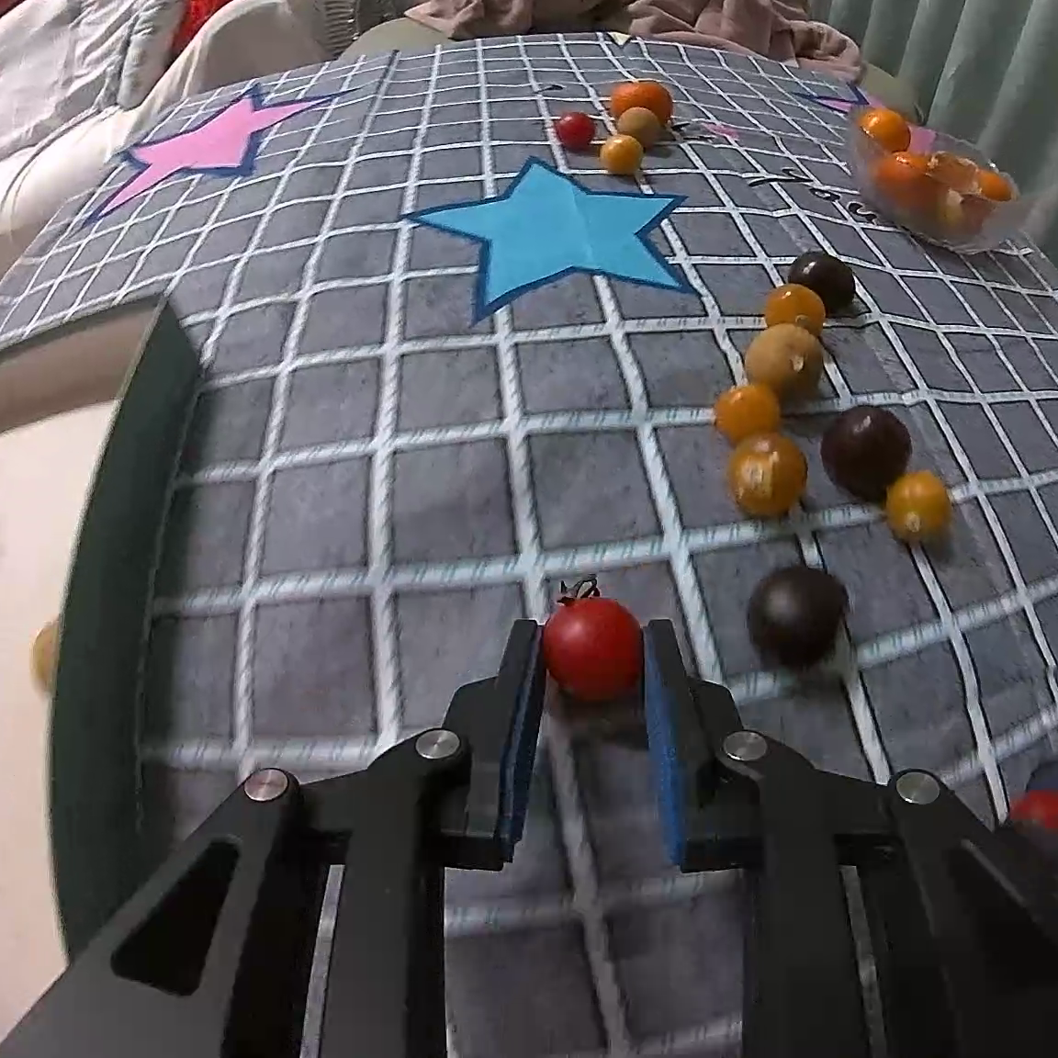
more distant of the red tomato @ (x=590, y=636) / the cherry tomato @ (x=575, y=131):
cherry tomato
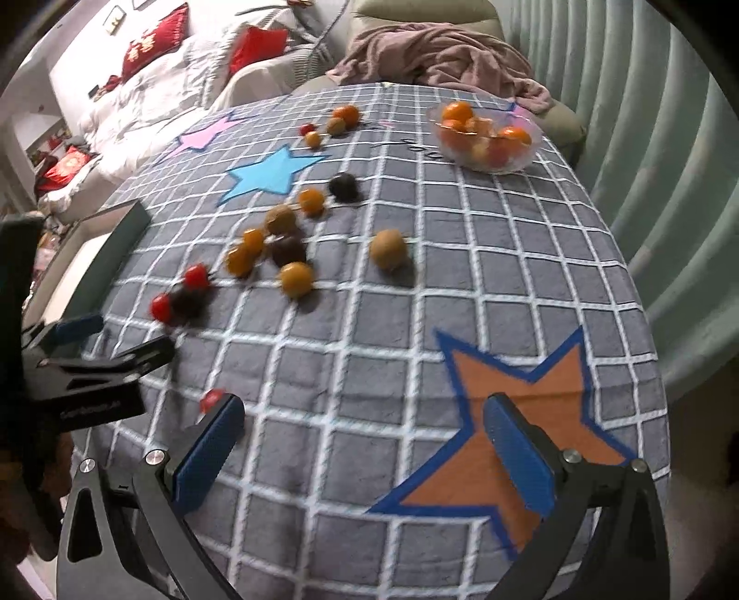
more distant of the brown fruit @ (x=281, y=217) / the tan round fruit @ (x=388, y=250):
brown fruit
